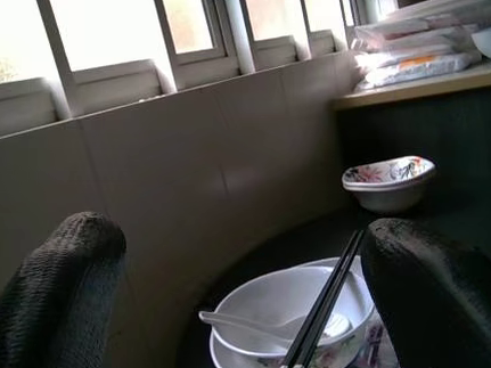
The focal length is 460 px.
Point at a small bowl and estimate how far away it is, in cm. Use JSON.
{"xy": [387, 187], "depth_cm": 62.5}
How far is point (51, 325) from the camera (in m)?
0.064
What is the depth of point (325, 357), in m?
0.312
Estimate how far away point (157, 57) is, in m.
0.629
